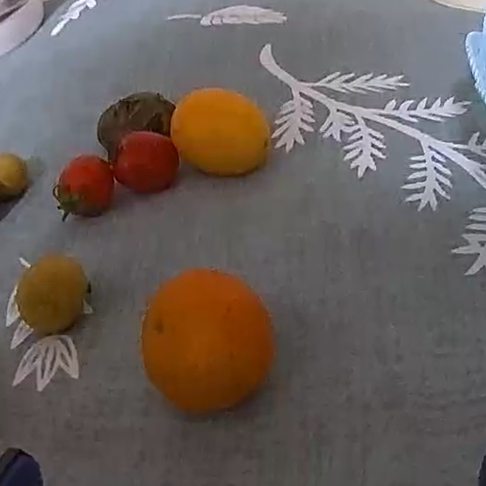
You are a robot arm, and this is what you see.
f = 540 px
Please check if the large orange near (207,332)'s width goes beyond 89 mm. True or false? false
Given the yellow-green fruit near (51,289) and the large orange near (207,332), return the one closer to the camera. the large orange
